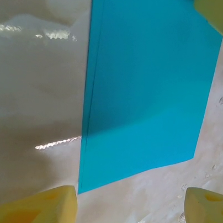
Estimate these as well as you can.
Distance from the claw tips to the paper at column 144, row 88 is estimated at 2 in.
